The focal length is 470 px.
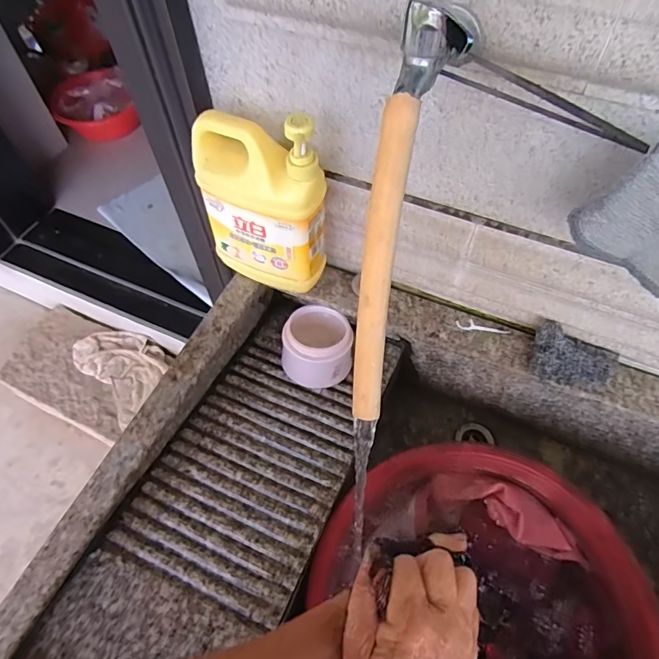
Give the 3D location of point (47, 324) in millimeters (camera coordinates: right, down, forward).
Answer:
(-824, -14, 1381)

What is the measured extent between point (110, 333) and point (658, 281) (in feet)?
4.348

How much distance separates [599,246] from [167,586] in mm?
527

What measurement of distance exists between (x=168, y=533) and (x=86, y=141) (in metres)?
1.555

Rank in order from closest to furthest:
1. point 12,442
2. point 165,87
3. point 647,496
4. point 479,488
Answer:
point 165,87
point 479,488
point 647,496
point 12,442

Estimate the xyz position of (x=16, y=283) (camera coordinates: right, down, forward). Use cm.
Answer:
(-94.3, -14.0, 142.5)

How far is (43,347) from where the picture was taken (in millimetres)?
1357

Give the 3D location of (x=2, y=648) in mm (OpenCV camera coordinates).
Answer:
(-297, 290, 430)

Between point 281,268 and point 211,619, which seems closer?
point 211,619

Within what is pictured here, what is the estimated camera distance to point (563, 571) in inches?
21.96

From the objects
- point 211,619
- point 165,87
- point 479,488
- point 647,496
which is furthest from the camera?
point 647,496

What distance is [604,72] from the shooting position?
334 millimetres

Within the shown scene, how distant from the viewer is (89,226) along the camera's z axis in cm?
139.9

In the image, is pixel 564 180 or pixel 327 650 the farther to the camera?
pixel 564 180

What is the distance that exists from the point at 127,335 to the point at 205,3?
1055 mm

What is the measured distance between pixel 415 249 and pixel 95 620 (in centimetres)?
52.1

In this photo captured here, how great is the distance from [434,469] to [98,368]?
3.397ft

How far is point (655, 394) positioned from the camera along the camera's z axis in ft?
1.810

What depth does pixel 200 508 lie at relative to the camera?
55.1cm

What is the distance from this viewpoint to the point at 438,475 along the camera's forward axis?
0.624 m

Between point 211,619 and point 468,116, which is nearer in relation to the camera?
point 468,116

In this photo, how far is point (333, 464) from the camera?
1.961ft

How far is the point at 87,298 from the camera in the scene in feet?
4.505
